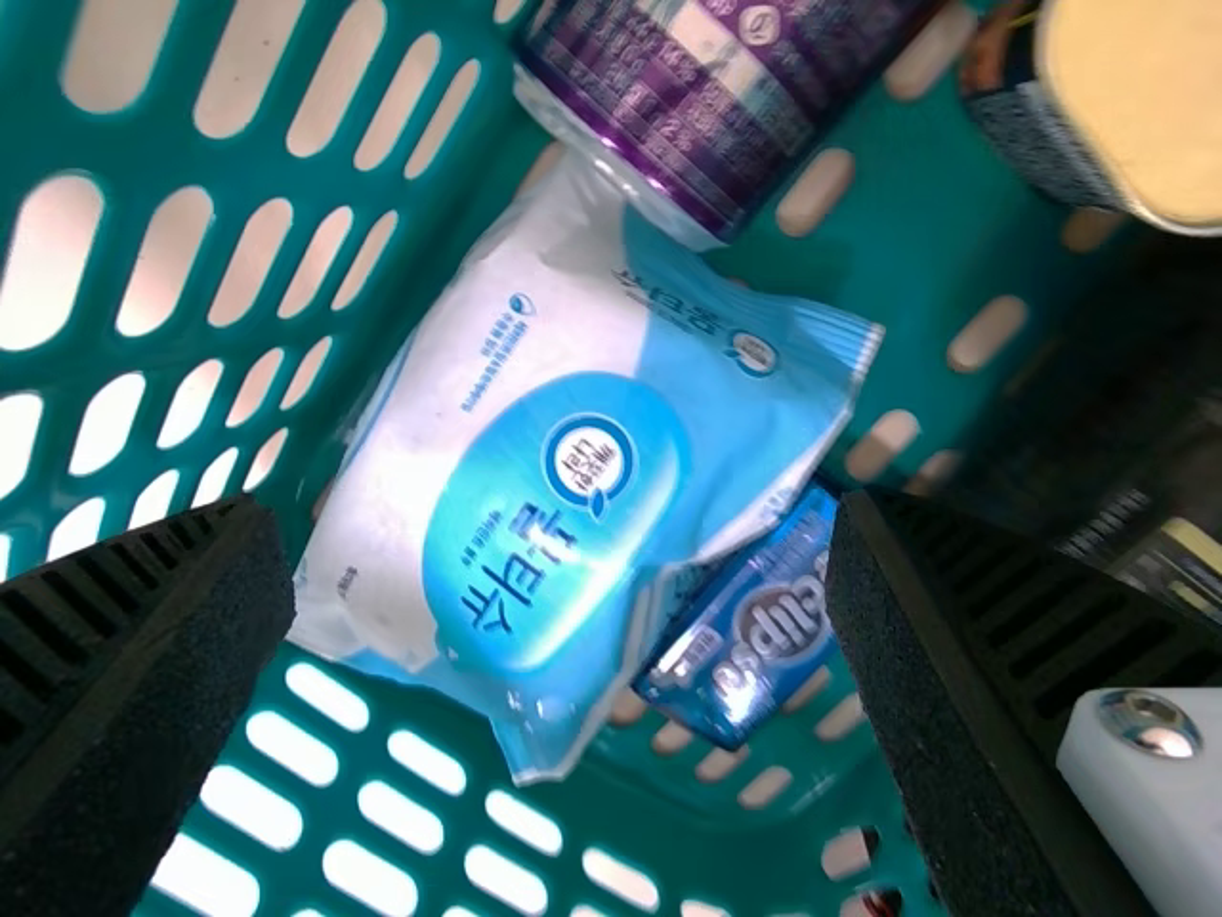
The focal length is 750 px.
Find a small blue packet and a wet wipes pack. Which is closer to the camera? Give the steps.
Small blue packet: at (755, 642), depth ≈ 19.4 cm
Wet wipes pack: at (489, 402), depth ≈ 15.7 cm
Comparison: 15.7 < 19.4
Answer: wet wipes pack
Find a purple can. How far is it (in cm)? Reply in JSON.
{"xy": [718, 106], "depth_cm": 12.4}
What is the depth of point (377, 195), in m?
0.14
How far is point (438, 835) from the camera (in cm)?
19.7
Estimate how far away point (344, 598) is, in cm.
17.7
